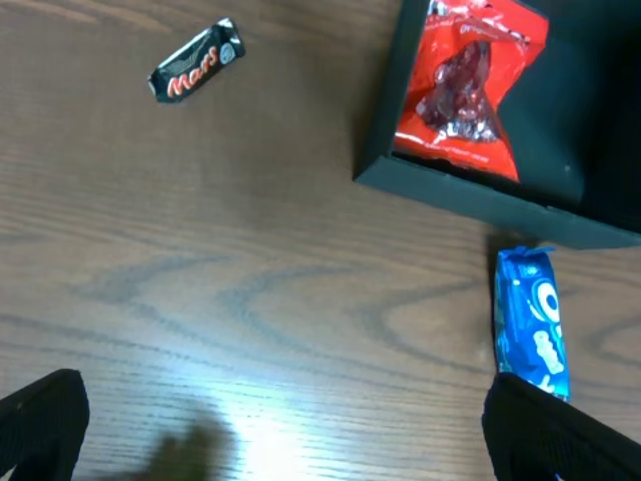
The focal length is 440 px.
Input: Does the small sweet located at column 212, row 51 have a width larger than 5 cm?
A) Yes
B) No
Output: B)
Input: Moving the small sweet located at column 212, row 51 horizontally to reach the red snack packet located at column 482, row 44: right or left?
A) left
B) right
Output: B)
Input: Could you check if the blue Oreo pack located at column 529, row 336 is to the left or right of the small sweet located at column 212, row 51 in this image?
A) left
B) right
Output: B)
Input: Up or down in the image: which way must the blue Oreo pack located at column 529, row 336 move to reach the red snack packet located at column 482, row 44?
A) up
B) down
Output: A)
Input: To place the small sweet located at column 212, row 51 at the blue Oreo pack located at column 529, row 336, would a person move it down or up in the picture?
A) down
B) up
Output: A)
